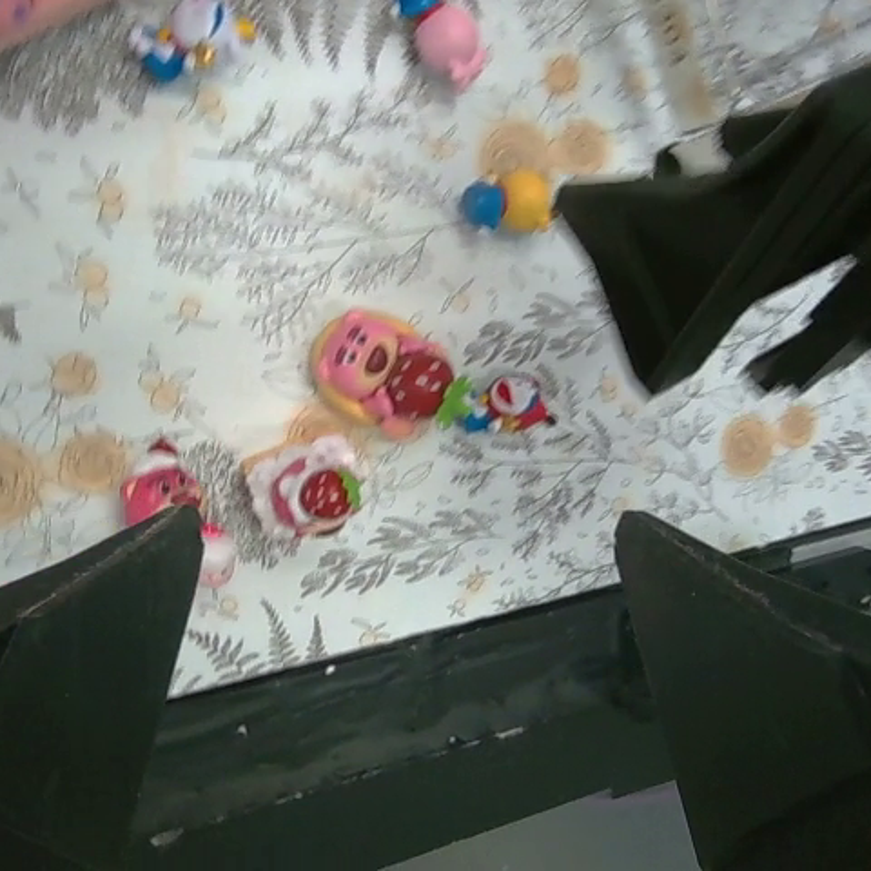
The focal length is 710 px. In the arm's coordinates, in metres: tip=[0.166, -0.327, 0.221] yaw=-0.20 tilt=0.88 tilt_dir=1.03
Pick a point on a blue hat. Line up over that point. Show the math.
Blue hat: pixel (483, 200)
Spot straight below the gripper: (261, 460)
Error right in the image ≈ 0.105 m
Error up in the image ≈ 0.122 m
Image right, in the arm's axes = (cos(yaw), sin(yaw)) = (cos(-0.20), sin(-0.20)) = (0.980, -0.199)
Image up, in the arm's axes = (-sin(yaw), cos(yaw)) = (0.199, 0.980)
Move = error right × image right + error up × image up = 0.105 × (0.980, -0.199) + 0.122 × (0.199, 0.980) = (0.127, 0.099) m
New position = tip + move = (0.166, -0.327) + (0.127, 0.099) = (0.293, -0.228) m
Length of the move = √(0.127² + 0.099²) = 0.161 m
Lined up to begin with (within 0.02 m)? 0.161 ≥ 0.02, so no
